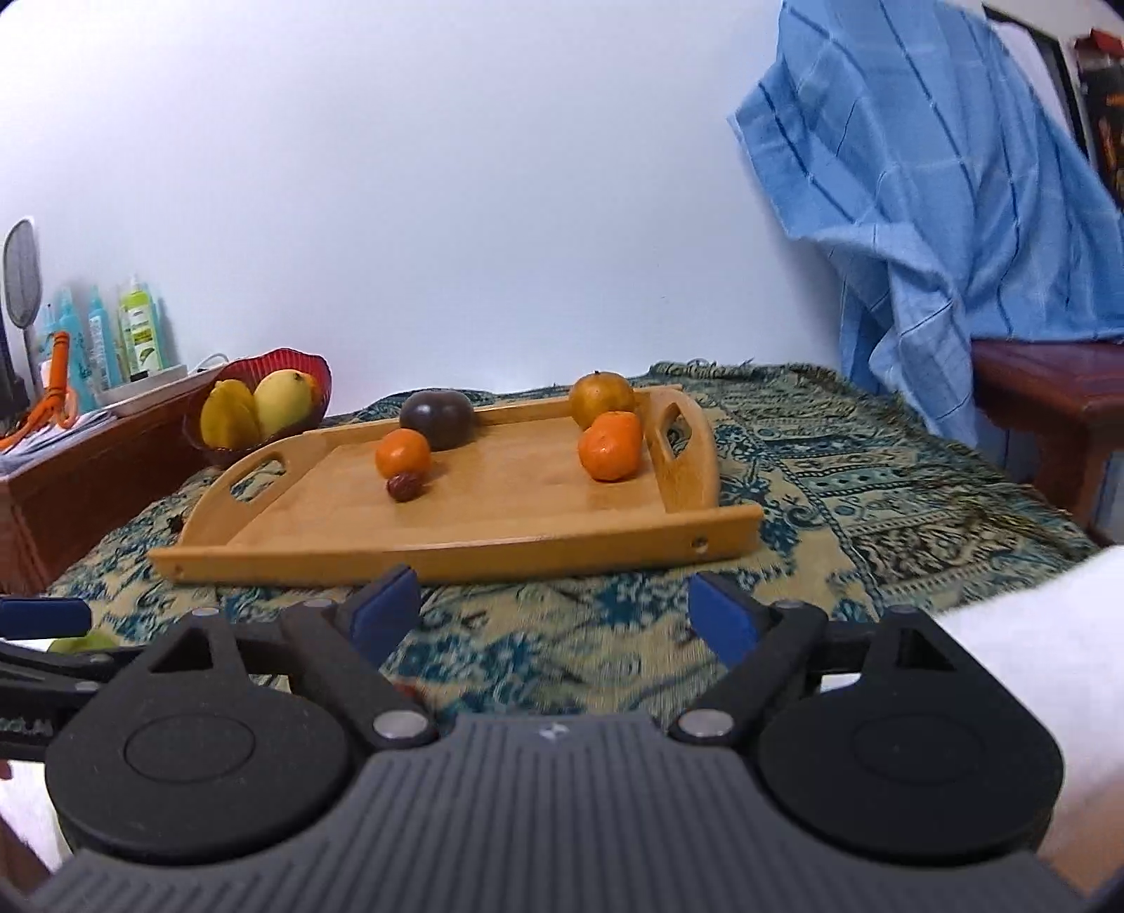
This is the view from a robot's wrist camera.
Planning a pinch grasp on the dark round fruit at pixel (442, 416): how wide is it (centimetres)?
6.5
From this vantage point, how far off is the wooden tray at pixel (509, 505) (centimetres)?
32.3
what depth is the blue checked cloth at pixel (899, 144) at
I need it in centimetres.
50.3
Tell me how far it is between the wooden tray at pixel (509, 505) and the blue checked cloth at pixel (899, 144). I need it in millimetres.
685
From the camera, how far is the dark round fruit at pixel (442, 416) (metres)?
0.430
